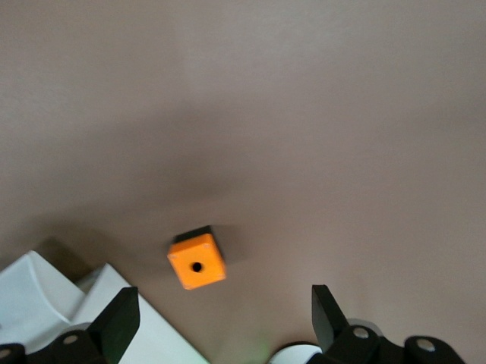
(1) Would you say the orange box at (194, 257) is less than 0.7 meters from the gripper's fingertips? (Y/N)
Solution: Y
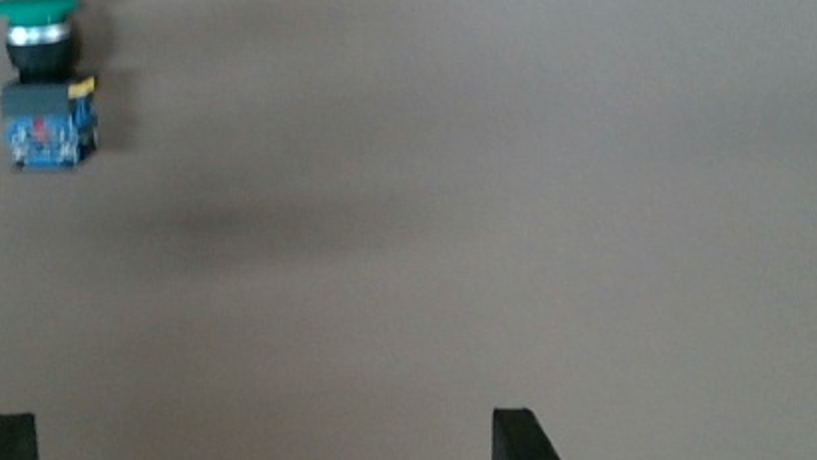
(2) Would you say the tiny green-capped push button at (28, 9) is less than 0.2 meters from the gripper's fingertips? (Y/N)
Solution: N
